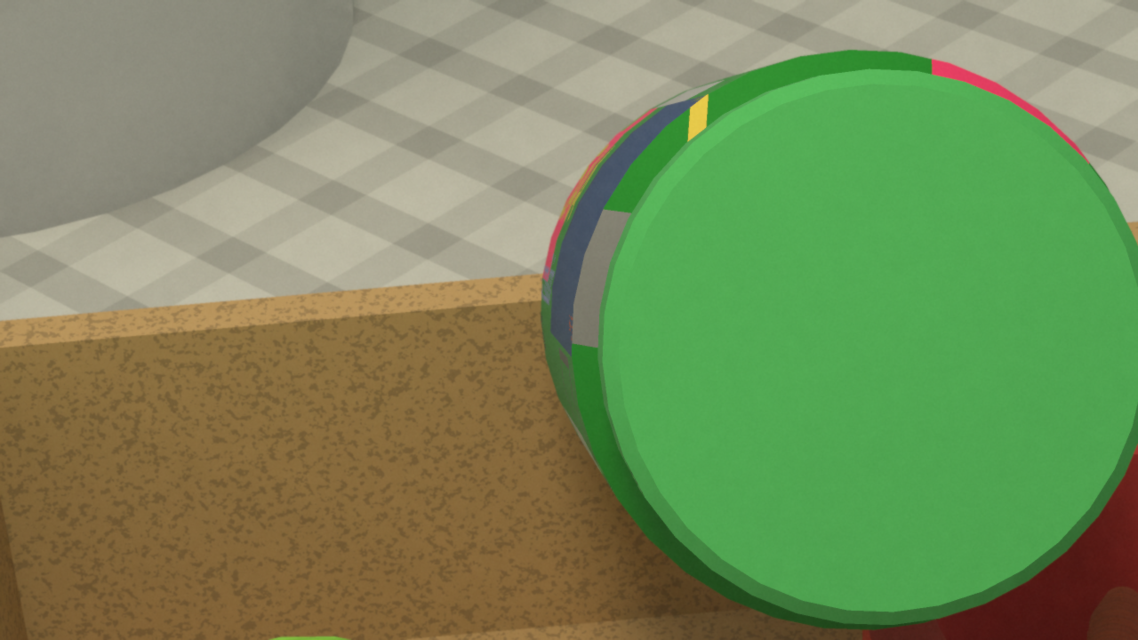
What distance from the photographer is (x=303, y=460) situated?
23.27 inches

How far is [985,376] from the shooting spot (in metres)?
0.432

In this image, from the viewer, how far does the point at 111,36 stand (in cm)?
73.5

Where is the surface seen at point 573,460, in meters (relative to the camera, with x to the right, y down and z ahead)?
(0.001, 0.025, 0.595)

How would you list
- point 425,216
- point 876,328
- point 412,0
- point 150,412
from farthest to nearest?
1. point 412,0
2. point 425,216
3. point 150,412
4. point 876,328

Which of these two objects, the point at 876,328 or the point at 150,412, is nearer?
the point at 876,328

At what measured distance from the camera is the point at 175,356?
0.578 m

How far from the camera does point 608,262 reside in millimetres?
445

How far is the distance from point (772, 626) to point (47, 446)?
0.448 ft

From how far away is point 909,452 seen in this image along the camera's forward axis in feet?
1.416

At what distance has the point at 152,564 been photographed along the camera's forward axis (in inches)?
23.68

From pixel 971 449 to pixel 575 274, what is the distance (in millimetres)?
63

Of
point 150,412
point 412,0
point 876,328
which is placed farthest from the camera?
point 412,0

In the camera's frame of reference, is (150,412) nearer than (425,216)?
Yes

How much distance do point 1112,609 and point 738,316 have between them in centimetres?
12.2

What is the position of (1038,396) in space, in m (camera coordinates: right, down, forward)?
(0.061, 0.010, 0.432)

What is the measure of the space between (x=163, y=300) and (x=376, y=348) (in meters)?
0.155

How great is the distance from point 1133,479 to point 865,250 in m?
0.157

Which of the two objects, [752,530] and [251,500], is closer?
[752,530]

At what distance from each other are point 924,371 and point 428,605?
0.199 meters

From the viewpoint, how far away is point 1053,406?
432mm

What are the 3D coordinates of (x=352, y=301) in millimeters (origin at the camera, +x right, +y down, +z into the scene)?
(-38, -3, 579)

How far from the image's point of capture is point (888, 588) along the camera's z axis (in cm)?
43.2
